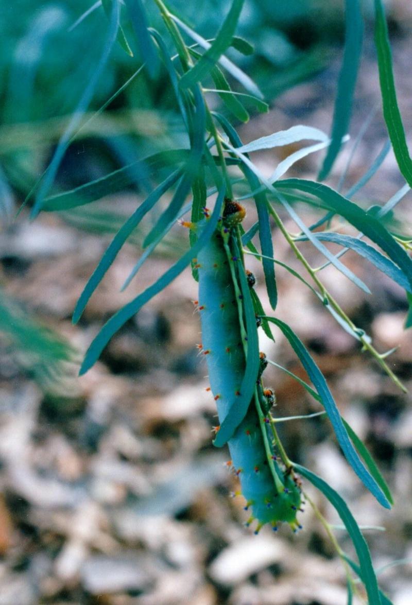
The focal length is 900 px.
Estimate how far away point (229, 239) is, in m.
0.286
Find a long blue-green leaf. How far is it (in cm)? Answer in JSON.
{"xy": [251, 365], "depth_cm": 27.2}
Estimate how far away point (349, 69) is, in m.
0.229
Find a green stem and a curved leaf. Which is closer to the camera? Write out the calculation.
Green stem: pixel (335, 303), depth: about 31.3 cm
Curved leaf: pixel (331, 411), depth: about 28.5 cm
Comparison: 28.5 < 31.3
Closer: curved leaf
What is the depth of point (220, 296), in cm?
28.8
